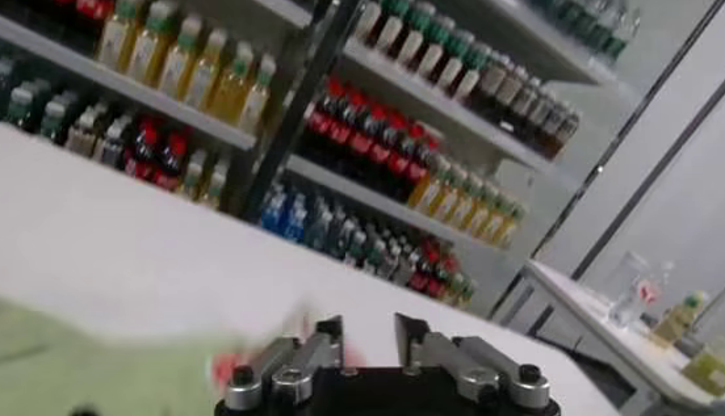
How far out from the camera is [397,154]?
135.5 centimetres

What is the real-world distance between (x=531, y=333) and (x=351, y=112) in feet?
6.905

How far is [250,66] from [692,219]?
8.721 ft

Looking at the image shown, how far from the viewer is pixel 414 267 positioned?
1.503 meters

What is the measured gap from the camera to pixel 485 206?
1506 mm

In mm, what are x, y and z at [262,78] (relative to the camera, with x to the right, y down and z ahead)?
(-272, -349, 1170)

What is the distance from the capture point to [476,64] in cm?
133.0

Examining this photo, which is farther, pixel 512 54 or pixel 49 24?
pixel 512 54

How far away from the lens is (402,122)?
4.436ft

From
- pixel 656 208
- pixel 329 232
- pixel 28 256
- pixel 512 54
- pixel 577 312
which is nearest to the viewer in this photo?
pixel 28 256

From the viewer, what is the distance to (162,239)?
413mm

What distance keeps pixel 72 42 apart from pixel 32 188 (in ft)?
2.806

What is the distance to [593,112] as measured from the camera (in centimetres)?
150.3

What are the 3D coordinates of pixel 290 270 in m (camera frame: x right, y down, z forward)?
(-0.083, 0.073, 0.497)

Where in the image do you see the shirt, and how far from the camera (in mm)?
[32, 368], 236 mm

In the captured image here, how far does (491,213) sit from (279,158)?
78.6cm

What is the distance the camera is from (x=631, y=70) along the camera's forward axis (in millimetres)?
1442
